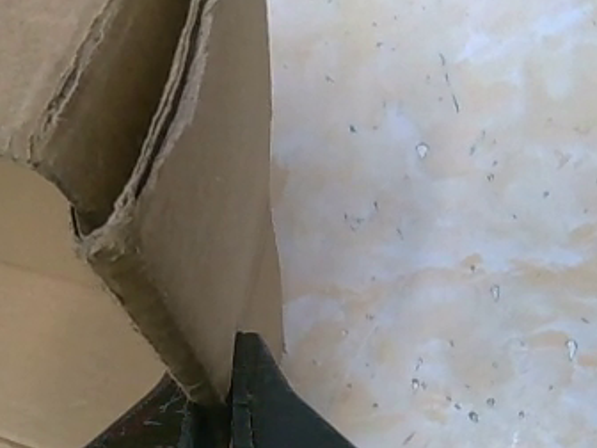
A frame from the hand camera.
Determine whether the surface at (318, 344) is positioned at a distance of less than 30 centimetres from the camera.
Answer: Yes
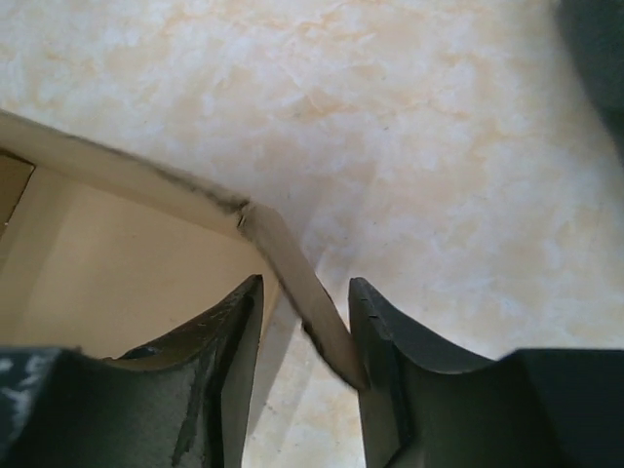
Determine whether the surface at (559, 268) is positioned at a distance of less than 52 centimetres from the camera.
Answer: Yes
